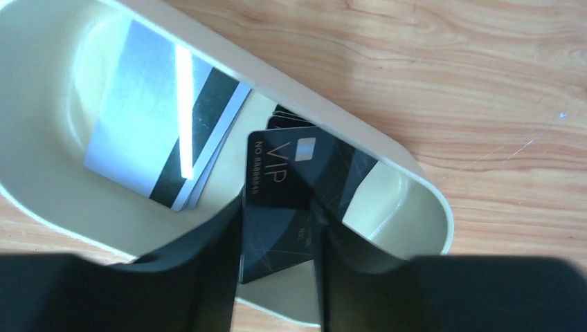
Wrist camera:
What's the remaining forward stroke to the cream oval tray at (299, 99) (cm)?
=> 0.7 cm
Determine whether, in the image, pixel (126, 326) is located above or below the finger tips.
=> below
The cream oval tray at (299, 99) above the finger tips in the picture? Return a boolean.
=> true
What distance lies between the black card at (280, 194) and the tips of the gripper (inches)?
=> 1.0 in
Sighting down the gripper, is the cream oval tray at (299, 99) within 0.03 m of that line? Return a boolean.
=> false
